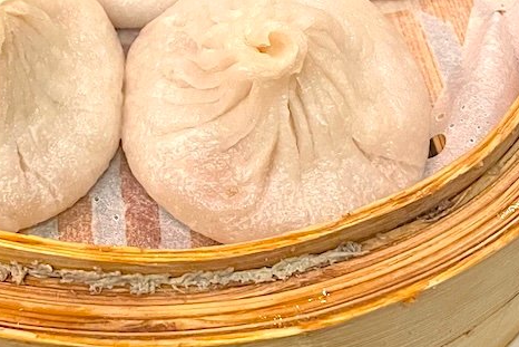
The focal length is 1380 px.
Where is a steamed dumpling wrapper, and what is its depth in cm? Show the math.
Location: (271, 109)
Edge pixels: (123, 118), (428, 102)
Size in pixels = √((428 - 123)² + (118 - 102)²) = 305 px
Physical size ≈ 5.5 cm
Depth = focal length × physical size / size in pixels = 1380 × 5.5 / 305 = 24.9 cm
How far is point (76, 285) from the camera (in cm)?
22.0
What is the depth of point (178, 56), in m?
0.254
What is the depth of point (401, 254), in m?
0.222
